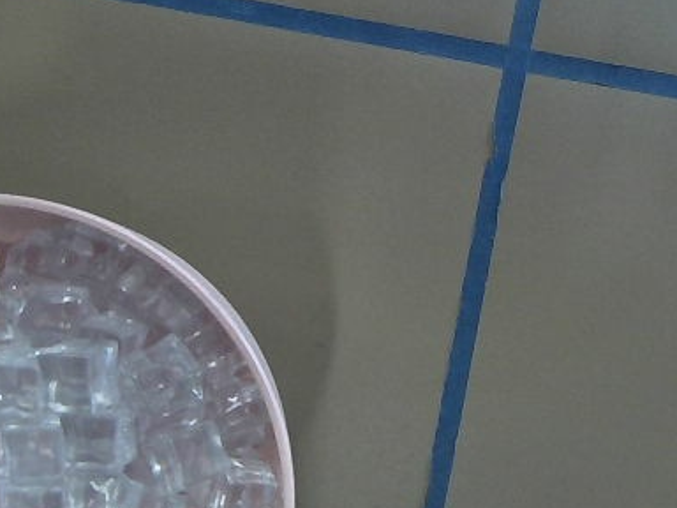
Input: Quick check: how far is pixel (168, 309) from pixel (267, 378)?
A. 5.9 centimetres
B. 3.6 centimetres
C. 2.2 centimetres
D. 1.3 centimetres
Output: A. 5.9 centimetres
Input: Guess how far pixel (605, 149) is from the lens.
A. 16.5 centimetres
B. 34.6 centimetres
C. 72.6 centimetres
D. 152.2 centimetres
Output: B. 34.6 centimetres
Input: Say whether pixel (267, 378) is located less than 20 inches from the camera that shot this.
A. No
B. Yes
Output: B. Yes
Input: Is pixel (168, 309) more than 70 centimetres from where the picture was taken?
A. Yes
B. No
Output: B. No
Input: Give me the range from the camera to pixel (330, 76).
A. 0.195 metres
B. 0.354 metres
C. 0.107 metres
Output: B. 0.354 metres
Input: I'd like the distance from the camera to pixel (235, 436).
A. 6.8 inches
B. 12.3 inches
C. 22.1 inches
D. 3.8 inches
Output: B. 12.3 inches
